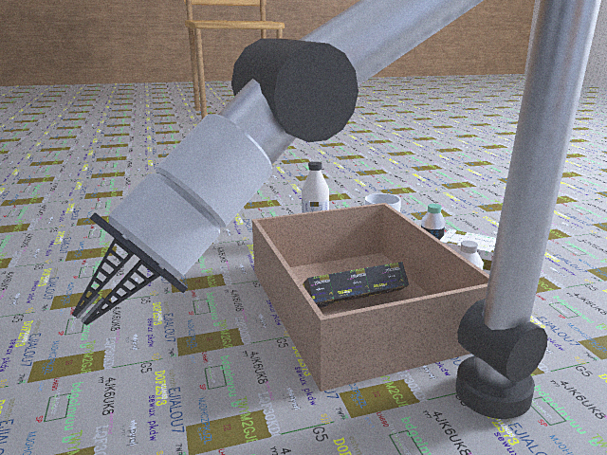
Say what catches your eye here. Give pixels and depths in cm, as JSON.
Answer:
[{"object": "box", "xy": [357, 283], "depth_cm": 95.9}]

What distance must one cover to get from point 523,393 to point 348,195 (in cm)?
94.8

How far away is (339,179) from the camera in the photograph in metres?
1.720

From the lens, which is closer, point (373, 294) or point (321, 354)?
point (321, 354)

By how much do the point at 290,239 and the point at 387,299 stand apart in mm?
242

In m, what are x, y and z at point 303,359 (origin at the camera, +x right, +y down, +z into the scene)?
(0.001, 0.206, 0.822)

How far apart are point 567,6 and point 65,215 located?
1288 millimetres

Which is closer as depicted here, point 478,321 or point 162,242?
point 162,242

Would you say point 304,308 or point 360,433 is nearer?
point 360,433

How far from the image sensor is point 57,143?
7.202 ft

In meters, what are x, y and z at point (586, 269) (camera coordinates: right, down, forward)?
(0.611, 0.091, 1.100)

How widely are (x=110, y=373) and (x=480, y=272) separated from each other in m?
0.594

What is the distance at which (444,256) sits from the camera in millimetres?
933

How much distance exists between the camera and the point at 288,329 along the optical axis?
0.890 meters

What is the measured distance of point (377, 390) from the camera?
0.758 metres

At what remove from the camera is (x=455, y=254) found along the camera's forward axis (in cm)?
89.9

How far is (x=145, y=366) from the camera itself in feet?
2.701

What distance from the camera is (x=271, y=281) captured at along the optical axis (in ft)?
3.169
